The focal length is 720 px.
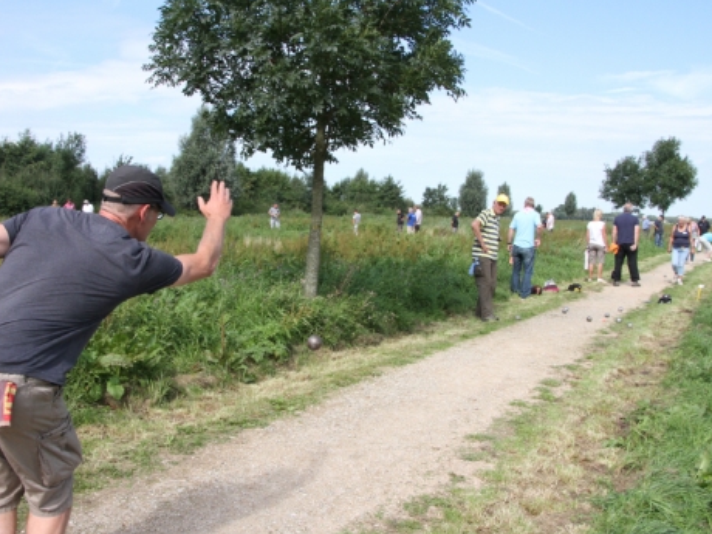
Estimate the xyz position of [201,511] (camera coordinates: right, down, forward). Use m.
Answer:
(-0.93, 1.48, 4.29)

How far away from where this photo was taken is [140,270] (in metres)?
2.88

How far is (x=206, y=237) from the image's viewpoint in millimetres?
3217

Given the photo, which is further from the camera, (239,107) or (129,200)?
(239,107)

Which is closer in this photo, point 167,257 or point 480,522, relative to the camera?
point 167,257

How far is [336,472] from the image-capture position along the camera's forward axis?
499cm

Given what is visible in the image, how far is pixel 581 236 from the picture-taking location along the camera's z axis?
31.4m

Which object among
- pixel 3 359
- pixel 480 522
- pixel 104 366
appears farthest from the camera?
pixel 104 366

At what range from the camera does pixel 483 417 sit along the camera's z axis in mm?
6403

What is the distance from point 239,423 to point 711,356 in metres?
5.45

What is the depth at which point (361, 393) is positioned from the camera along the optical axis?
708cm

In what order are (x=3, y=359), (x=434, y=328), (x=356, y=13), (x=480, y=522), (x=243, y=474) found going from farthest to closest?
(x=434, y=328), (x=356, y=13), (x=243, y=474), (x=480, y=522), (x=3, y=359)

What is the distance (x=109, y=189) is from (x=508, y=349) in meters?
7.35

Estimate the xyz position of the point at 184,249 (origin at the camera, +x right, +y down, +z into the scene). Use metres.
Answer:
(-2.92, -0.29, 12.15)

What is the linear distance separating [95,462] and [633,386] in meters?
5.40

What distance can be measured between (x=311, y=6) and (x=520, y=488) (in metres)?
5.42

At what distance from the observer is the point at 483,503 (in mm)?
4413

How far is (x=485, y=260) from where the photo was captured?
11762 millimetres

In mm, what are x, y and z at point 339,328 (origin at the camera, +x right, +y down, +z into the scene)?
(-209, 790, 9133)

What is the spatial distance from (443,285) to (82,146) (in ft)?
179

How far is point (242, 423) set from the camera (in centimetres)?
596

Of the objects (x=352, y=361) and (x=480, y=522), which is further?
(x=352, y=361)

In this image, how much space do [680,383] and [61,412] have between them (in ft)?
20.6
